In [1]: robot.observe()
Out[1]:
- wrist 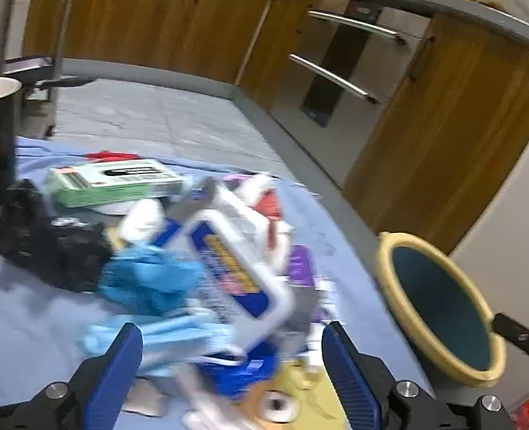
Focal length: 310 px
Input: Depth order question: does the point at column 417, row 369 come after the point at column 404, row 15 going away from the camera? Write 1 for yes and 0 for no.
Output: 0
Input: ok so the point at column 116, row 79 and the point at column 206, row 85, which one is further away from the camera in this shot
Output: That would be the point at column 206, row 85.
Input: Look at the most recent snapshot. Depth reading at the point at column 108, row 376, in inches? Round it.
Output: Close to 3 inches.
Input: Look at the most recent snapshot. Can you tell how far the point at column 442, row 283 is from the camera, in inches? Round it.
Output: Close to 18 inches.
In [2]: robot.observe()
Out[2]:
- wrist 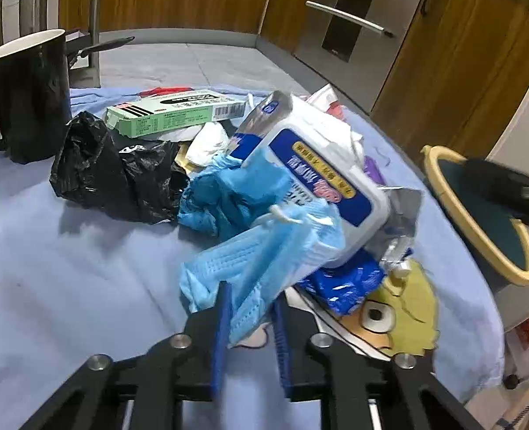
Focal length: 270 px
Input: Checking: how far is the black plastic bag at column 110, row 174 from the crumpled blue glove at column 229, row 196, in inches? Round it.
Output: Roughly 3 inches in a straight line.
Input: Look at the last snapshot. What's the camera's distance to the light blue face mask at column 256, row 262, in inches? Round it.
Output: Roughly 4 inches from the viewpoint.
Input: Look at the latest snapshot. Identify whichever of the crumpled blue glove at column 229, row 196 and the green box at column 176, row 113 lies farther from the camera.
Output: That's the green box.
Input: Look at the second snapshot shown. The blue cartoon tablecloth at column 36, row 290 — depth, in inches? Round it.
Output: 5 inches or so.
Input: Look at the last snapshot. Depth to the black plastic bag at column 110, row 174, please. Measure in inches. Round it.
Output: Roughly 6 inches from the viewpoint.
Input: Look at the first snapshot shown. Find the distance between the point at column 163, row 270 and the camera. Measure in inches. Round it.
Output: 7 inches, roughly.
